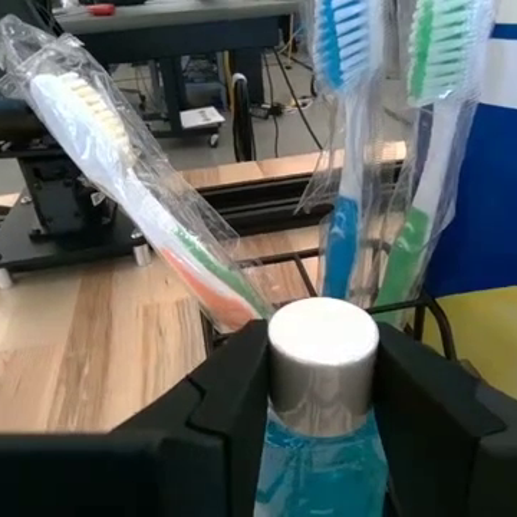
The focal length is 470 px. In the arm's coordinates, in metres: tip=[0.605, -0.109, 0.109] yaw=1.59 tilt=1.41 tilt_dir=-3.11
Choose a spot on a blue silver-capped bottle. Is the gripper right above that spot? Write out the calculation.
Blue silver-capped bottle: pixel (320, 376)
Where the gripper would land: (318, 339)
Gap right in the image ≈ 0.000 m
Gap up in the image ≈ -0.020 m
Image right, in the arm's axes = (cos(yaw), sin(yaw)) = (cos(1.59), sin(1.59)) = (-0.019, 1.000)
Image up, in the arm's axes = (-sin(yaw), cos(yaw)) = (-1.000, -0.019)
Move = gap right · image right + gap up · image up = 0.000 · (-0.019, 1.000) + (-0.020) · (-1.000, -0.019) = (0.020, 0.000) m
Goal = tip + move = (0.605, -0.109) + (0.020, 0.000) = (0.625, -0.109) m
Distance to move = √(0.020² + 0.000²) = 0.02000 m
Lined up (within 0.02 m)? 0.02000 ≥ 0.02, so no
